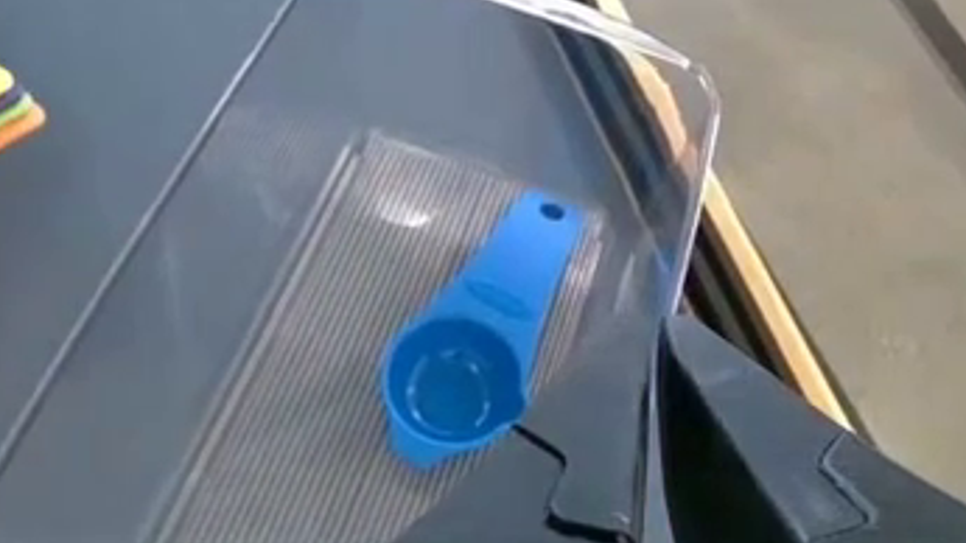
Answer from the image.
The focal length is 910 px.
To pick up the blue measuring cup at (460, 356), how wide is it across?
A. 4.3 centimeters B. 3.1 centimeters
A
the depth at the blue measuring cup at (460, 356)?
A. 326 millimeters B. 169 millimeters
A
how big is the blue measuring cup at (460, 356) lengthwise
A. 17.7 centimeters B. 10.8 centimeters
B
